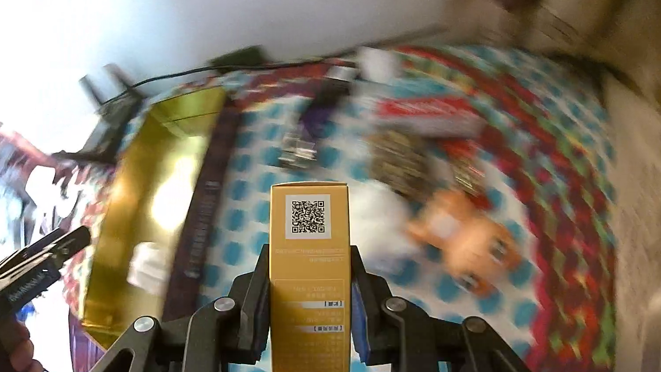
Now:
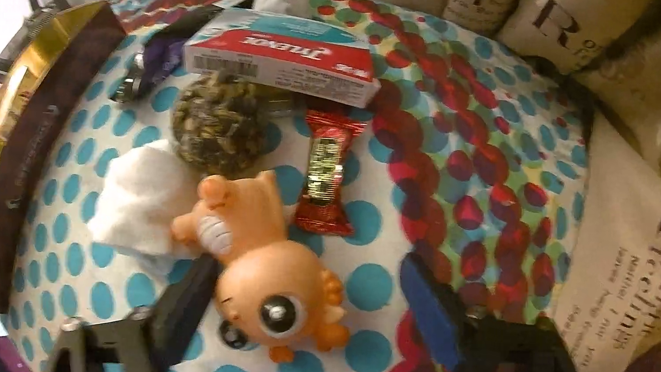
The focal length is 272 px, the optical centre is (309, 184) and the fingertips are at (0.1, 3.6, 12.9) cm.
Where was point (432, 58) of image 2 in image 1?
[489, 81]
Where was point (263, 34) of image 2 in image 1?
[402, 99]
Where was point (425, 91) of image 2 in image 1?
[495, 108]
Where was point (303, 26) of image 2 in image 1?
[414, 86]
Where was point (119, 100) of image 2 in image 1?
[286, 166]
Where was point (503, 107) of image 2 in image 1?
[541, 98]
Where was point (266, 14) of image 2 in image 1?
[389, 83]
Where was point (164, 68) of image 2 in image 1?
[316, 135]
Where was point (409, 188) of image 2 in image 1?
[510, 173]
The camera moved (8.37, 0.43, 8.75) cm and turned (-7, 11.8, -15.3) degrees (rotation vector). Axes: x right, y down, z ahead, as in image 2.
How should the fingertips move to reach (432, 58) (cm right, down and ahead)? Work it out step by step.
In image 1: (489, 81)
Lens distortion: too large to triangulate
Estimated depth ≈ 18.7 cm
Right of the camera ≈ 10.0 cm
Down from the camera ≈ -10.2 cm
Offset = (right, down, depth) − fingertips = (10.0, -10.2, 18.7) − (0.1, 3.6, 12.9) = (9.9, -13.8, 5.8) cm
Is that point where the fingertips would close? no
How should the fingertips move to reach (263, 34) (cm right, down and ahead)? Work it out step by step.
In image 1: (402, 99)
Lens distortion: too large to triangulate
Estimated depth ≈ 13.8 cm
Right of the camera ≈ -2.7 cm
Down from the camera ≈ -8.7 cm
Offset = (right, down, depth) − fingertips = (-2.7, -8.7, 13.8) − (0.1, 3.6, 12.9) = (-2.8, -12.3, 0.9) cm
Is that point where the fingertips would close? no
